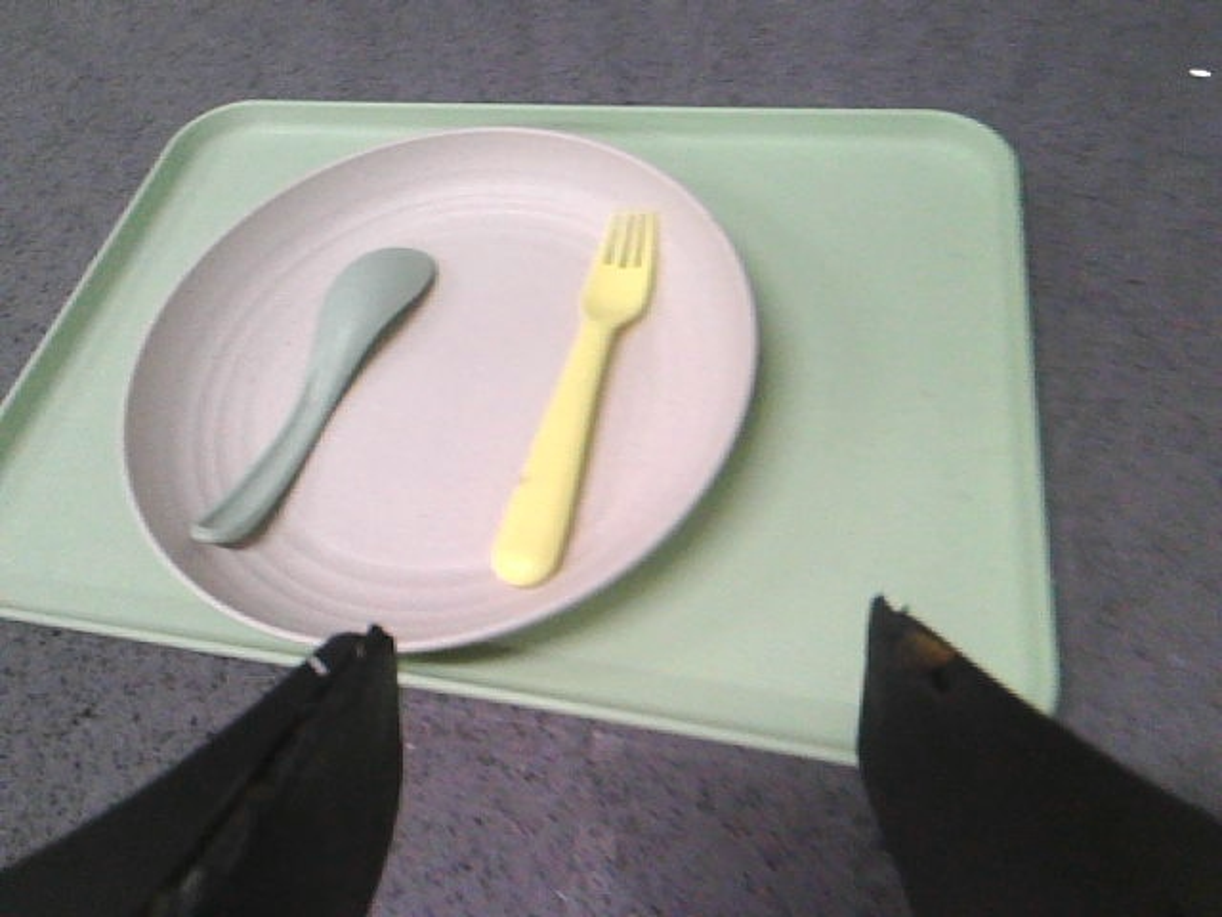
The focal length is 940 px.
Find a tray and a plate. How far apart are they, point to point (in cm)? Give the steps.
Tray: at (881, 472), depth ~ 31.0 cm
Plate: at (384, 530), depth ~ 32.3 cm
Difference across the image ~ 16.8 cm
Depth difference = 32.3 - 31.0 = 1.3 cm
Total distance = sqrt(difference across the image**2 + depth difference**2) = sqrt(16.8**2 + 1.3**2) = 16.9 cm
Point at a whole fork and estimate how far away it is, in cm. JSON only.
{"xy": [537, 524], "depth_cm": 30.8}
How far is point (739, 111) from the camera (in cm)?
40.6
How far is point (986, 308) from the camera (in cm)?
34.1
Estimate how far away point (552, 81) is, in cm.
45.7
